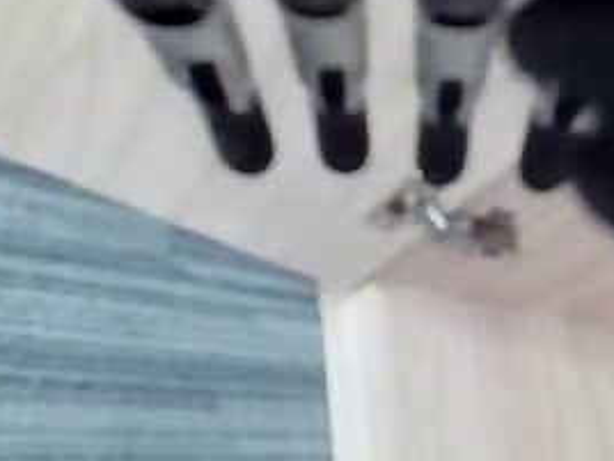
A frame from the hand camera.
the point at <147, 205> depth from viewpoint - 45 cm
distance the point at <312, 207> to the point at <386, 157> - 7 cm
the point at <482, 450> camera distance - 47 cm
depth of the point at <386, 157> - 38 cm
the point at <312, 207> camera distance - 42 cm
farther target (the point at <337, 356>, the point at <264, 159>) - The point at <337, 356>
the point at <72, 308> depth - 46 cm
